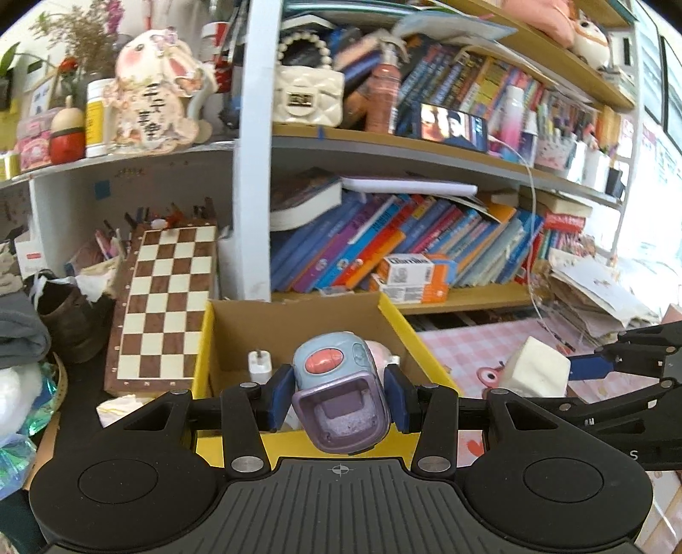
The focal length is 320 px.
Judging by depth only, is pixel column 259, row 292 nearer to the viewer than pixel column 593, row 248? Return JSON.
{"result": true}
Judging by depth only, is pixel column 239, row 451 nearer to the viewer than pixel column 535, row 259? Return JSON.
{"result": true}
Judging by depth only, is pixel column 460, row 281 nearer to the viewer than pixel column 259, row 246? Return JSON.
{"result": false}
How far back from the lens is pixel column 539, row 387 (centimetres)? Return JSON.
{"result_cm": 16.6}
